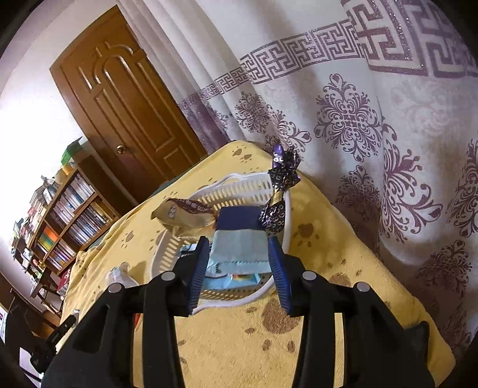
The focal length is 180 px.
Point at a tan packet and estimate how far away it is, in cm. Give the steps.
Pixel: (188, 218)
Edge pixels: (181, 238), (186, 199)
Apparent size = √((186 − 181)² + (238 − 199)²) = 39 px
Physical size ≈ 5.1 cm
Depth = focal length × physical size / apparent size = 180 × 5.1 / 39 = 23.5 cm
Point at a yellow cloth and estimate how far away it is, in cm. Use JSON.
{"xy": [248, 345], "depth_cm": 14.5}
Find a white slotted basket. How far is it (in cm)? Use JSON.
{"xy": [236, 189], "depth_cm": 25.4}
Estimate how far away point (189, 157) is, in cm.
138.7
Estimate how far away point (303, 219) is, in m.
0.226
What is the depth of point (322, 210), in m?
0.217
